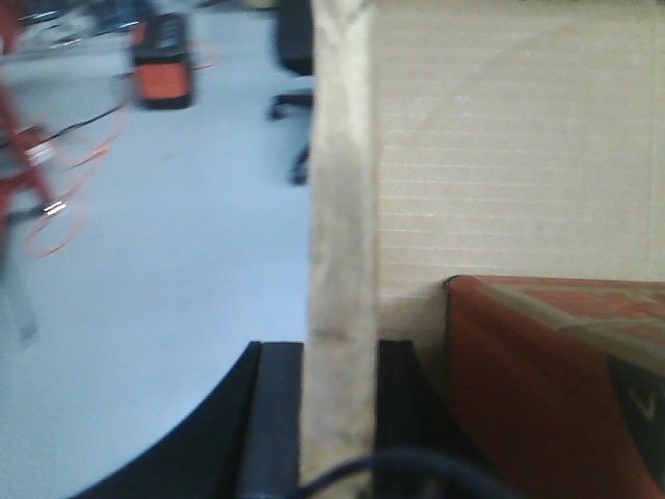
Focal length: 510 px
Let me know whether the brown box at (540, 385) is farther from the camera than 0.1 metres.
yes
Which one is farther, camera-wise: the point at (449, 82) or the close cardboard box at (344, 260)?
the point at (449, 82)
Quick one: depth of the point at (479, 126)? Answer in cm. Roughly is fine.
26 centimetres or so.
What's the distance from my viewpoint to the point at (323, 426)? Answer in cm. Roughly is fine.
I'd estimate 8 centimetres.
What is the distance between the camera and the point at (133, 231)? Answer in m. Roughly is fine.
1.38 metres.
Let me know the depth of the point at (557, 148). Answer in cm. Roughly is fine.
The point at (557, 148) sits about 26 centimetres away.
